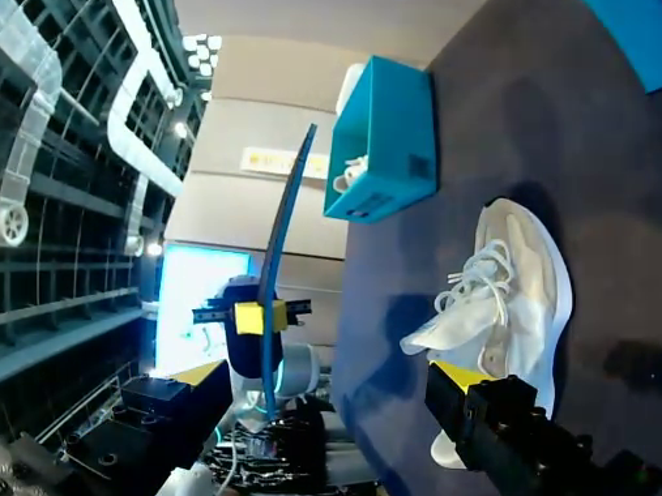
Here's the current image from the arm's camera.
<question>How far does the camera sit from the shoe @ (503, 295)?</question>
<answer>About 7.9 in from the camera.</answer>
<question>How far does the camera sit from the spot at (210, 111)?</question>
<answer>About 86.8 in from the camera.</answer>
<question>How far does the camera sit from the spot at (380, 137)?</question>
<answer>About 17.9 in from the camera.</answer>
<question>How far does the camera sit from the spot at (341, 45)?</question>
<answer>About 58.6 in from the camera.</answer>
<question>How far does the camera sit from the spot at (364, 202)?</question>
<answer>About 23.8 in from the camera.</answer>
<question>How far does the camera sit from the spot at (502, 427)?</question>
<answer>About 2.0 in from the camera.</answer>
